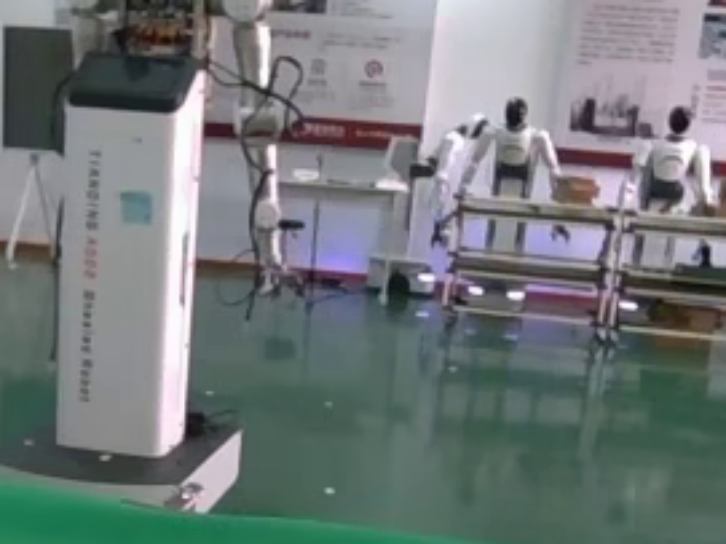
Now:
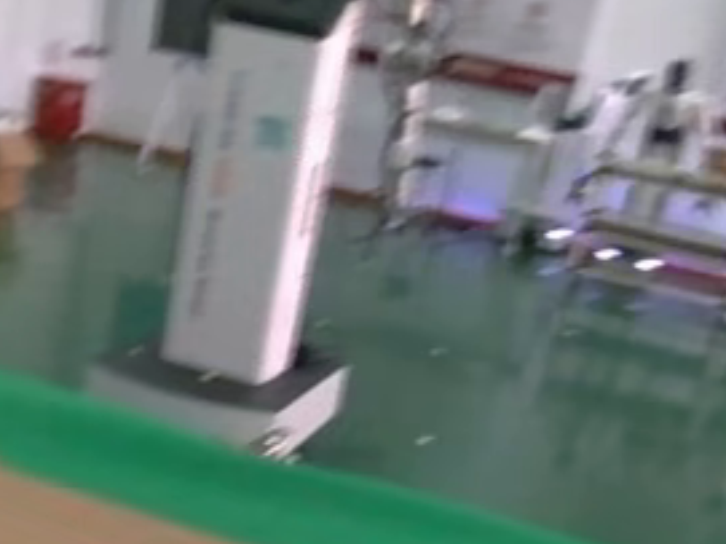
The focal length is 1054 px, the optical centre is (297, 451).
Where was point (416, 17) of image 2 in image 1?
[264, 80]
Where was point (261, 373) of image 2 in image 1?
[159, 445]
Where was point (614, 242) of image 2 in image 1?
[483, 277]
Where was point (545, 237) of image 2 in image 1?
[417, 281]
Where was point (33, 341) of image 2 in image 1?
out of view
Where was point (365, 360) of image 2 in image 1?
[258, 422]
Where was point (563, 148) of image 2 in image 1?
[421, 195]
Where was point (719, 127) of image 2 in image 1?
[563, 157]
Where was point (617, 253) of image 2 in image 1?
[487, 287]
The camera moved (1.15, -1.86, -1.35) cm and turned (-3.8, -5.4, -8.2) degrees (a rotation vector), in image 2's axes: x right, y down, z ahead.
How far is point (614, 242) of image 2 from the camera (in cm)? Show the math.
Match in image 1: (483, 277)
Lens distortion: small
Without the rotation = (483, 277) rotated by (3.8, 5.4, 8.2) degrees = (619, 236)
Disparity in y = 236 - 242 = -6 px, too small to triangulate
Depth ≈ 611.2 cm
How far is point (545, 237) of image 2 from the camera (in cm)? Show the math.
Match in image 1: (417, 281)
Lens distortion: small
Without the rotation = (417, 281) rotated by (3.8, 5.4, 8.2) degrees = (550, 232)
Disparity in x = 550 - 545 = 5 px, too small to triangulate
Depth ≈ 628.0 cm
